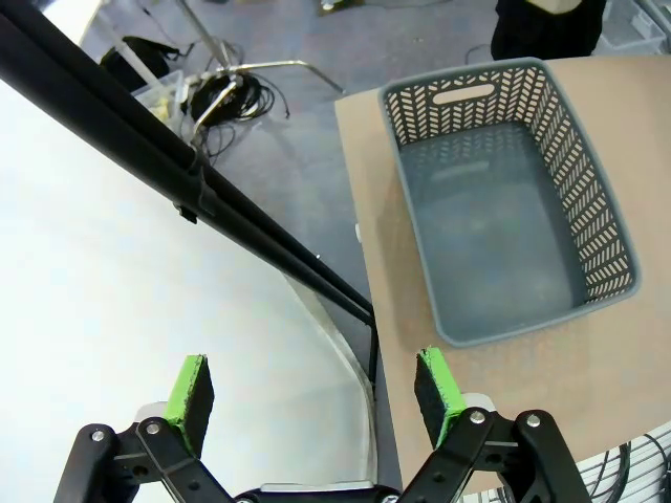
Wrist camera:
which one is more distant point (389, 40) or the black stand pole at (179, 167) It's point (389, 40).
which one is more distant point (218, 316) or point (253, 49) It's point (253, 49).
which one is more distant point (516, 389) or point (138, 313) It's point (138, 313).
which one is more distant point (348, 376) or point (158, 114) It's point (158, 114).
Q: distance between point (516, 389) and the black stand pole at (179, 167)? They're about 17.2 inches apart.
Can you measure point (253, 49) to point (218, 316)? Best guess: 69.9 inches.
